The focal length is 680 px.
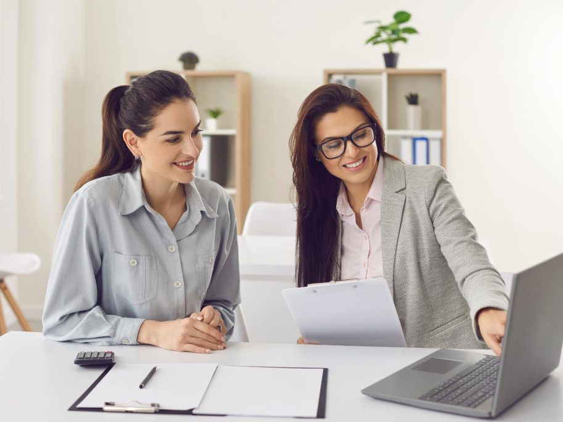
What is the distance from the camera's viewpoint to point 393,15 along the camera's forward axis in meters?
4.49

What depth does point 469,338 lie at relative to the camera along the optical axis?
178 centimetres

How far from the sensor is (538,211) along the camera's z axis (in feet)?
15.6

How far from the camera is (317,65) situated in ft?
16.0

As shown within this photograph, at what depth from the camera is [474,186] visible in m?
4.82

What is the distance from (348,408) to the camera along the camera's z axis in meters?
1.22

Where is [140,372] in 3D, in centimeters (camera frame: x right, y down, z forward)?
(-29, 33, 140)

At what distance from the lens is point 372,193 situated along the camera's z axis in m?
1.89

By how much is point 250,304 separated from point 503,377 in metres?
1.71

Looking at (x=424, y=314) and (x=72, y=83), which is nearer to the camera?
(x=424, y=314)

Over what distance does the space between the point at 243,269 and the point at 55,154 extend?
8.29 ft

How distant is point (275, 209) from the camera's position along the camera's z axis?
363 cm

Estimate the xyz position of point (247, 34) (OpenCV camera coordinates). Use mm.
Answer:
(-247, -1285, 4947)

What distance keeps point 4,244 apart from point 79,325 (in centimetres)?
318

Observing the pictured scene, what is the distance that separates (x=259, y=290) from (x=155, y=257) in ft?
3.57

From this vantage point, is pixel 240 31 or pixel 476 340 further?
pixel 240 31

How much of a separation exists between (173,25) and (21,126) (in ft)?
4.31

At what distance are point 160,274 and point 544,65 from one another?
12.6ft

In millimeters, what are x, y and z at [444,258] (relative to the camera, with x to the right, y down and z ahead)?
(433, 126, 1809)

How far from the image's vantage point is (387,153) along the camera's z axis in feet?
6.36

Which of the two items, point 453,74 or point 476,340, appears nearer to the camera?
point 476,340
